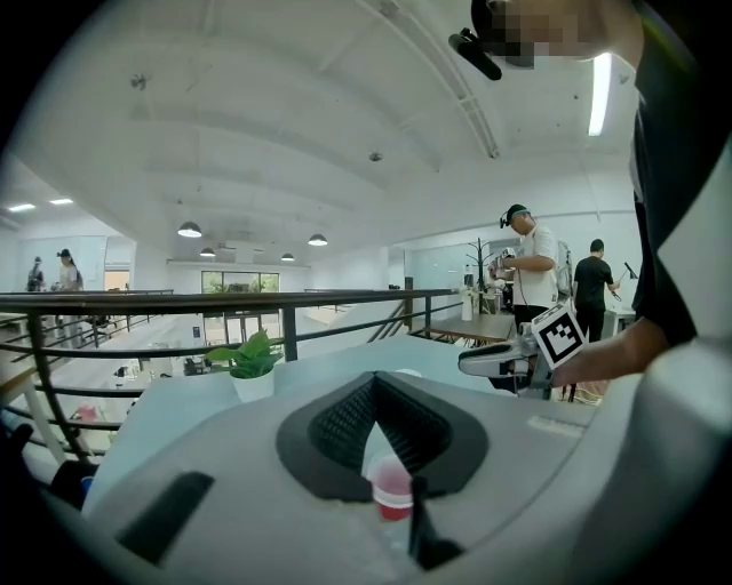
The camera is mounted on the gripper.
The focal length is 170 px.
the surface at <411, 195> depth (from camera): 3.77m
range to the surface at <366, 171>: 3.54m
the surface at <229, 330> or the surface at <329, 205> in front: the surface at <329, 205>
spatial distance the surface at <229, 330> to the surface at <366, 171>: 7.90m
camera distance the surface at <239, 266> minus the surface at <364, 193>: 0.83m
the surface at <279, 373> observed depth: 0.53m
